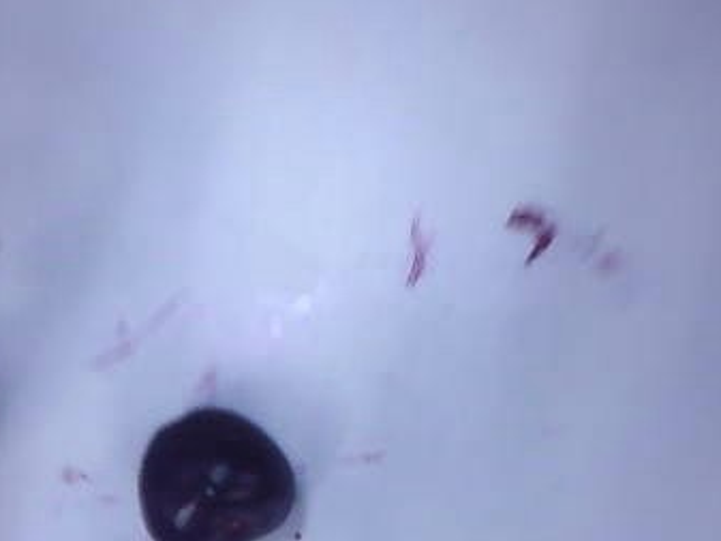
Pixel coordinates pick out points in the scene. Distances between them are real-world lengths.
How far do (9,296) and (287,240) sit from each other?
61 mm

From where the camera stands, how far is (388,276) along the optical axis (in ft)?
0.668

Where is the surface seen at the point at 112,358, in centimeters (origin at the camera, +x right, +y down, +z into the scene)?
(-5.2, 1.8, 20.2)

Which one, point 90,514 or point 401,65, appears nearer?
point 90,514

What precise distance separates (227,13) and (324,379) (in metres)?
0.086

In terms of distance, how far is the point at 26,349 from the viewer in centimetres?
20.3

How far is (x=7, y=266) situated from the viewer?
0.207 m

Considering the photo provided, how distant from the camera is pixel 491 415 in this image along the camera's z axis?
7.71 inches

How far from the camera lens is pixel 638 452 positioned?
193 millimetres

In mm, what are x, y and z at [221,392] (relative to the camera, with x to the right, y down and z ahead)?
(-29, 25, 199)

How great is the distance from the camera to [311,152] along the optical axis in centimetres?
21.1

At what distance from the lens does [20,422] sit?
0.199m

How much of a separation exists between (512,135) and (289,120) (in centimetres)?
4.8

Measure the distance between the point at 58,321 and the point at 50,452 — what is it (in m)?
0.027

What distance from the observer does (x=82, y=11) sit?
22.1 cm

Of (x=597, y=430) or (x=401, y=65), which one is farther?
(x=401, y=65)

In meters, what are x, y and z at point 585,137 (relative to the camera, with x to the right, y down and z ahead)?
(0.048, -0.028, 0.209)

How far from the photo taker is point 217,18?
21.9 cm

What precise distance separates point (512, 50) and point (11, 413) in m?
0.132

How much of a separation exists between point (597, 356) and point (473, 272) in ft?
0.099
